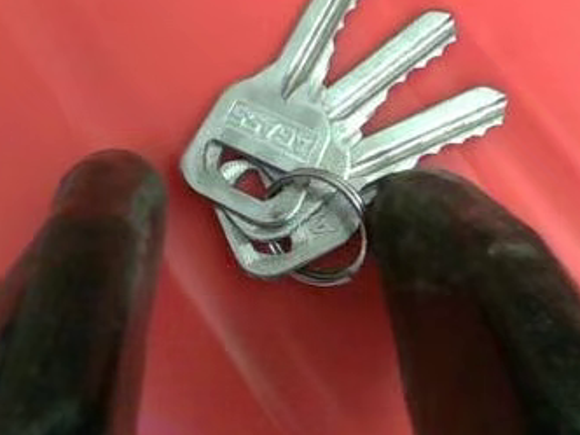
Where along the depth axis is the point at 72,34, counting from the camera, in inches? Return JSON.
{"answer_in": 4.4}
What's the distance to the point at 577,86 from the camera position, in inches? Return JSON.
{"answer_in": 4.5}
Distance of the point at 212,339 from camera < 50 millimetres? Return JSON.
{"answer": false}
